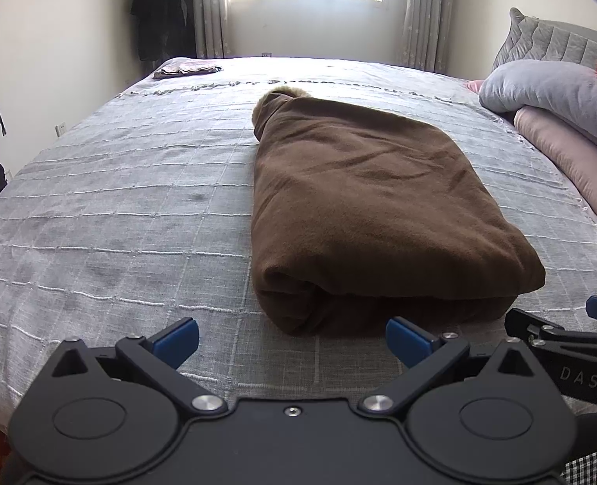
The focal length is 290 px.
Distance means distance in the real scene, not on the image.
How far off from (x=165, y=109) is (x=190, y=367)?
0.726 meters

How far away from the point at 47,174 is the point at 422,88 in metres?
1.282

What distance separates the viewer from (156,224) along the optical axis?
0.341 m

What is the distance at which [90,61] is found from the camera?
1213mm

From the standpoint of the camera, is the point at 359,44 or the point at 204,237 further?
the point at 359,44

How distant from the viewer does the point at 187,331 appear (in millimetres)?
121

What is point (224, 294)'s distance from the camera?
0.273m

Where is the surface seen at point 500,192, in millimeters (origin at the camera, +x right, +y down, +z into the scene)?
(374, -95, 437)

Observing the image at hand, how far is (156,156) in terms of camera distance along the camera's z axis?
47.3 cm

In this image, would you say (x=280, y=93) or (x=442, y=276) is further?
(x=280, y=93)

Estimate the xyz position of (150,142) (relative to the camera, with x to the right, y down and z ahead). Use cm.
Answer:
(-30.4, -20.9, 51.8)

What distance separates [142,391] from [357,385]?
18.9 cm

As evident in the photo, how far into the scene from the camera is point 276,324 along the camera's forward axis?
229mm

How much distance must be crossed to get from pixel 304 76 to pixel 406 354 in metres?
1.075

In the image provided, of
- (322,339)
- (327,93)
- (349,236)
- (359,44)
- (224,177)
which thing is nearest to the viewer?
(349,236)

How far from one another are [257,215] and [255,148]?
10.92 inches

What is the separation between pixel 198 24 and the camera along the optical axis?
173.3 cm

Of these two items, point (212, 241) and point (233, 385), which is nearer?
point (233, 385)

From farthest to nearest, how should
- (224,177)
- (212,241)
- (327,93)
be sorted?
(327,93)
(224,177)
(212,241)

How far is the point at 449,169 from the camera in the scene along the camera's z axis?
299 mm

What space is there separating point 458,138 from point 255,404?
74.2cm

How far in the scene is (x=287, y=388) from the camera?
20.6 centimetres

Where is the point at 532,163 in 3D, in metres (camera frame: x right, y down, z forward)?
(0.628, -0.219, 0.567)
